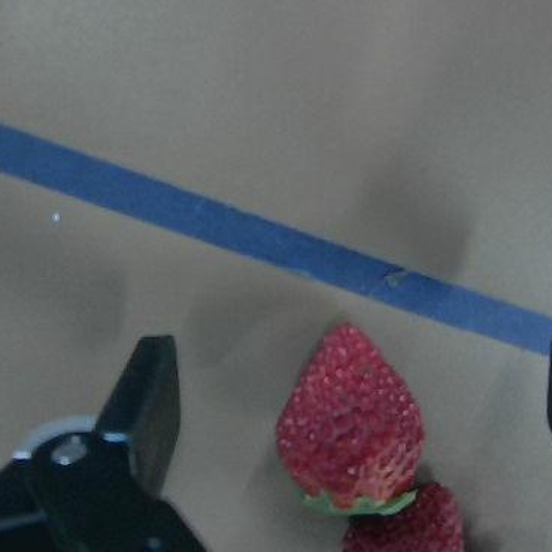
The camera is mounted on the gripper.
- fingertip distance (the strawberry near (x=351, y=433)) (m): 0.02
